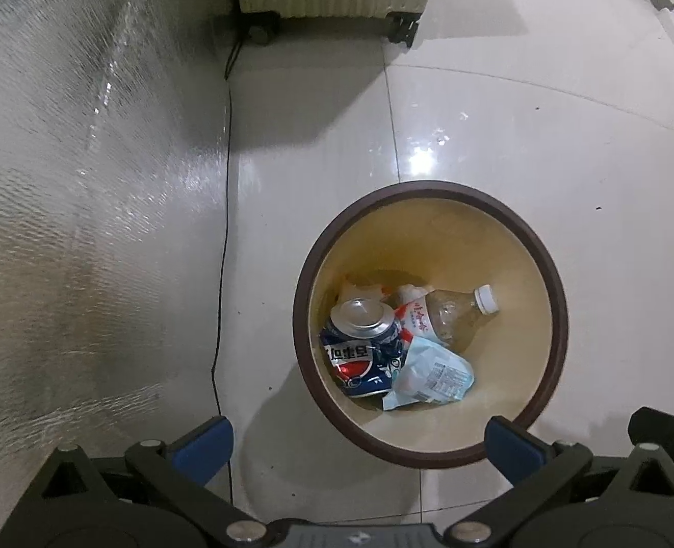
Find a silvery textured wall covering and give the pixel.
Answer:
(64, 204)

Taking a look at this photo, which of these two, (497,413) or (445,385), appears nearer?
(497,413)

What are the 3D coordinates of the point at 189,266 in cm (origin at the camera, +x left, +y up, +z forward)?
(16.3, 1.2, 39.9)

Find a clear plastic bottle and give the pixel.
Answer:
[454,317]

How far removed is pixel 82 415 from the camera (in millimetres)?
183

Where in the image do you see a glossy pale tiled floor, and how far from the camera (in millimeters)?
(538, 128), 638 millimeters

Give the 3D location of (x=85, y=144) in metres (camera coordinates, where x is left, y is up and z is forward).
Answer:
(0.159, 0.089, 0.193)

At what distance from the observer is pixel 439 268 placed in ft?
1.459

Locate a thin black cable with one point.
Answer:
[222, 276]

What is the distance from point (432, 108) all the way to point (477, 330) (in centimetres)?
43.0

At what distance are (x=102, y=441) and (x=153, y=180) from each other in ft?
0.711

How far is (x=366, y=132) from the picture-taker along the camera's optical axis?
24.18 inches

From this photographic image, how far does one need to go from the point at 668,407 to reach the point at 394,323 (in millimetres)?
682

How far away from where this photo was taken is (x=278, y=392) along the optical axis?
20.67 inches

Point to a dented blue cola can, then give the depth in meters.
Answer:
[362,352], 0.394 meters

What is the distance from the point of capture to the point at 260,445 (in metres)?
0.508

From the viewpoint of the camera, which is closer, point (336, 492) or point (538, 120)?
point (336, 492)

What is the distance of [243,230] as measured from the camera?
57.1 cm

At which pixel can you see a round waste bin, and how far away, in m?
(304,286), 0.302 m

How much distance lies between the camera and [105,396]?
21.5cm

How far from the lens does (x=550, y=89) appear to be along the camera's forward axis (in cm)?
66.4

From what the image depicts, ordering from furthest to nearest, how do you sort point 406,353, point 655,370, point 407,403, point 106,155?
point 655,370, point 407,403, point 406,353, point 106,155

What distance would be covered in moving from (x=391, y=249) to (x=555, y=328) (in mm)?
198
